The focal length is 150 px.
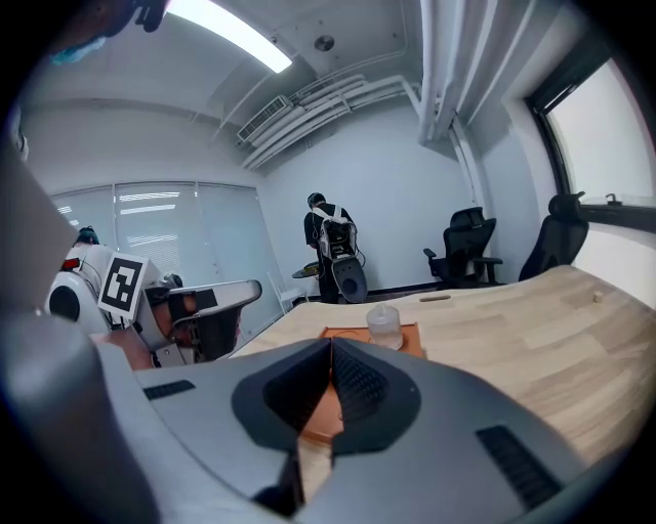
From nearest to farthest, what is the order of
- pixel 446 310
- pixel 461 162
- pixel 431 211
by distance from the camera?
pixel 446 310, pixel 461 162, pixel 431 211

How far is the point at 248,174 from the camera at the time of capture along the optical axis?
234.3cm

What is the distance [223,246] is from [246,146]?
1.95m

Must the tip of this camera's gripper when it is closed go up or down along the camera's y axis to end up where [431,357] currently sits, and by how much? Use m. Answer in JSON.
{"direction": "down", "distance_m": 0.169}

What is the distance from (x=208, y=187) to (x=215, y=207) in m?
0.32

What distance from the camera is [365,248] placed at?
2.16 metres

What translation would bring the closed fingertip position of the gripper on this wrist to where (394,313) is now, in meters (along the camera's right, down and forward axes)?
(0.132, 0.051, 0.177)

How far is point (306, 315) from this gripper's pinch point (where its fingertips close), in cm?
64.8

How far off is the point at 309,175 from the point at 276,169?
2.429 ft

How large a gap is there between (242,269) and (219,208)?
0.96 m

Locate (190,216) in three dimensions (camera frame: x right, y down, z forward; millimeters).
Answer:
(-1786, -570, 1526)

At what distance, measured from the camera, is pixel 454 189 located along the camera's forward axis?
4.979ft

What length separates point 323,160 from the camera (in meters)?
2.12

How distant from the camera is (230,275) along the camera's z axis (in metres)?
1.90

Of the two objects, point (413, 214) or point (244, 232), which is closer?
point (413, 214)

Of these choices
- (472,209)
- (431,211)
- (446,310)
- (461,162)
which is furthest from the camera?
(431,211)

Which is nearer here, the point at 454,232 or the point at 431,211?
the point at 454,232

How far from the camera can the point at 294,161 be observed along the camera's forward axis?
2.31m

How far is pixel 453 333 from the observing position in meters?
0.32

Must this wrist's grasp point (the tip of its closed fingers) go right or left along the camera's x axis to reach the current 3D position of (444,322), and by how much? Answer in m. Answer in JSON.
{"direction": "right", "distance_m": 0.338}

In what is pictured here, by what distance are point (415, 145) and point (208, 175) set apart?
2.90 meters

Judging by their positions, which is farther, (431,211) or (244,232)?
(244,232)

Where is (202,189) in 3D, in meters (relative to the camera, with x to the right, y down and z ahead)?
(-1.786, -0.996, 1.677)

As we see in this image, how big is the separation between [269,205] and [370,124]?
2.13m

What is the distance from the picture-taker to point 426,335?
359 mm

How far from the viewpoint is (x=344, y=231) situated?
1.46 metres

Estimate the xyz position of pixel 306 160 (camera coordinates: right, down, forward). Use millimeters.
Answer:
(-384, -1635, 2226)
